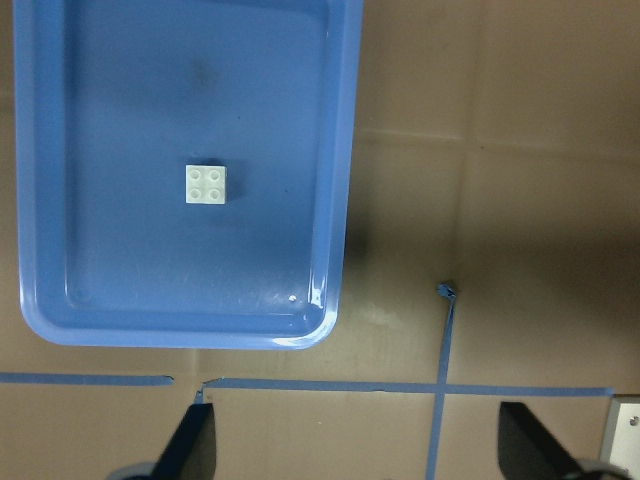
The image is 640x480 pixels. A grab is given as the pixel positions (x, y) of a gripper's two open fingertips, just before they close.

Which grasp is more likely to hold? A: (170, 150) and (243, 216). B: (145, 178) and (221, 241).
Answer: A

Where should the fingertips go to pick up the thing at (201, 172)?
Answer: [[176, 183], [238, 184]]

